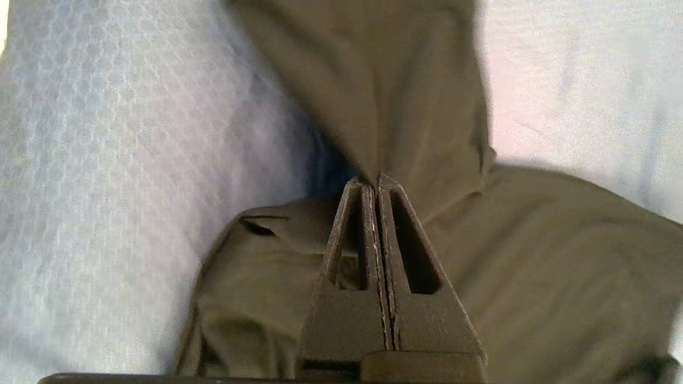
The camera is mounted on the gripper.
What depth does the camera see the point at (196, 93) at (millimeters)? Answer: 197
I wonder if the point at (590, 204) is further away from the camera than the point at (25, 313). Answer: Yes
how far is it the point at (590, 204) to the point at (72, 128)
Use millimeters. Answer: 429
What depth would a depth sensor at the camera report for the point at (121, 35) (millimeters)? Answer: 180
